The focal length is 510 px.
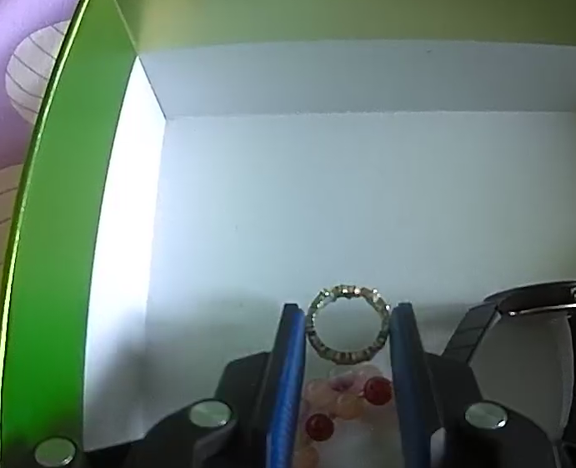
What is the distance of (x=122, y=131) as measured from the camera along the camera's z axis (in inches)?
5.40

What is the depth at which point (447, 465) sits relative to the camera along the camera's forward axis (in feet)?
0.236

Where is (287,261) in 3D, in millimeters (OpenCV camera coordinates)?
(0, 8, 156)

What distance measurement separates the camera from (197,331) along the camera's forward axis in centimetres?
15.0

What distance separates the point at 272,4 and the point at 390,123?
0.063 m

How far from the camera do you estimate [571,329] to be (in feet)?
0.431

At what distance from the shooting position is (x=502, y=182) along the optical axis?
16.0cm

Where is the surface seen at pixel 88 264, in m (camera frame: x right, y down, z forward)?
(-0.048, 0.008, 0.116)

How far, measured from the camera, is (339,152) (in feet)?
0.551

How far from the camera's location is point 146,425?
0.141 m

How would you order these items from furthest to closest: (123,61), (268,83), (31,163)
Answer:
1. (268,83)
2. (123,61)
3. (31,163)

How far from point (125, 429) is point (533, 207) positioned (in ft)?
0.470

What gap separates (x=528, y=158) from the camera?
0.532 feet

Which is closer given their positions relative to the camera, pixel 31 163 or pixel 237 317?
pixel 31 163

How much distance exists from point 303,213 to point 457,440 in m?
0.097

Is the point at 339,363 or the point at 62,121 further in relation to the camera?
the point at 339,363

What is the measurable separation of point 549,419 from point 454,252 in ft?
0.199

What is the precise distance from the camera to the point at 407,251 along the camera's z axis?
0.507ft

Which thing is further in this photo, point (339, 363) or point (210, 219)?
point (210, 219)

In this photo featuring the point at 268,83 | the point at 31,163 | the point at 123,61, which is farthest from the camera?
the point at 268,83

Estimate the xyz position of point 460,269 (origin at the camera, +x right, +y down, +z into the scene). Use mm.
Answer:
(53, 12, 151)

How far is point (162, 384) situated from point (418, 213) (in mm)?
95

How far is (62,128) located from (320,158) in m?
0.089
